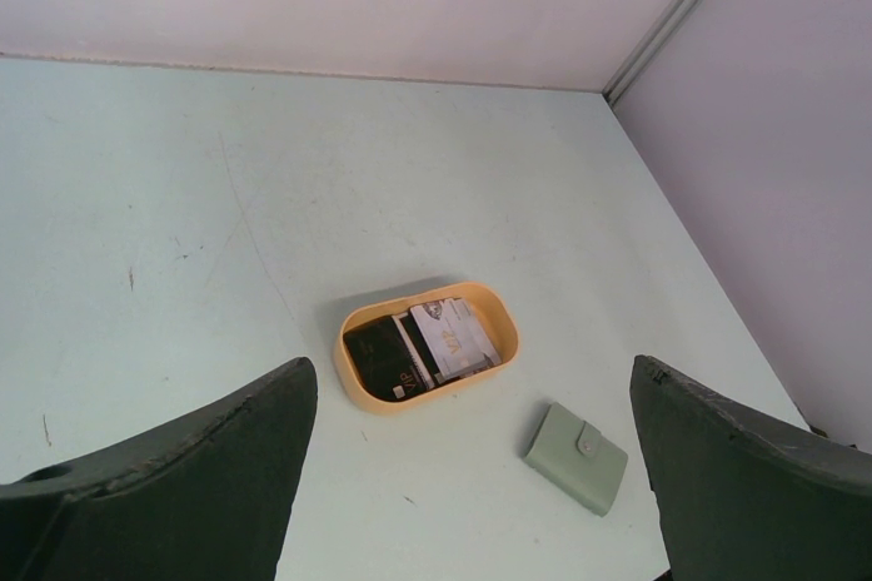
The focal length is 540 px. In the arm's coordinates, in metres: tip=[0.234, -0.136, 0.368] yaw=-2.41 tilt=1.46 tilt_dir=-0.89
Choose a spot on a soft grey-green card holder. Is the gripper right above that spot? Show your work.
Soft grey-green card holder: pixel (573, 456)
Spot straight below the gripper: (290, 546)
Offset right in the image ≈ 0.266 m
Offset up in the image ≈ 0.101 m
Image right, in the arm's axes = (cos(yaw), sin(yaw)) = (cos(-2.41), sin(-2.41)) = (-0.744, -0.668)
Image up, in the arm's axes = (-sin(yaw), cos(yaw)) = (0.668, -0.744)
Move = offset right × image right + offset up × image up = 0.266 × (-0.744, -0.668) + 0.101 × (0.668, -0.744) = (-0.130, -0.253) m
Goal = tip + move = (0.234, -0.136) + (-0.130, -0.253) = (0.104, -0.389) m
Distance to move = √((-0.130)² + (-0.253)²) = 0.284 m
Lined up (within 0.02 m)? 0.284 ≥ 0.02, so no
